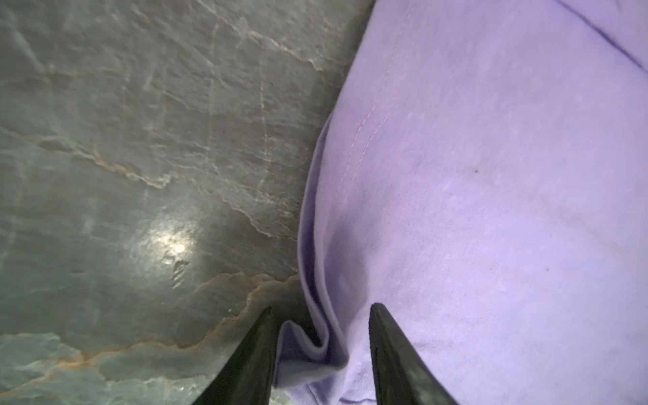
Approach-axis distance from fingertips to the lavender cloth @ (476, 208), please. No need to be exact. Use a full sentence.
The forward offset of the lavender cloth @ (476, 208) from the gripper's fingertips along the gripper's axis is 0.03 metres.

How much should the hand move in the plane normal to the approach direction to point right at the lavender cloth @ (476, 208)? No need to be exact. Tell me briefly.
Go 0.08 metres right and 0.03 metres up.

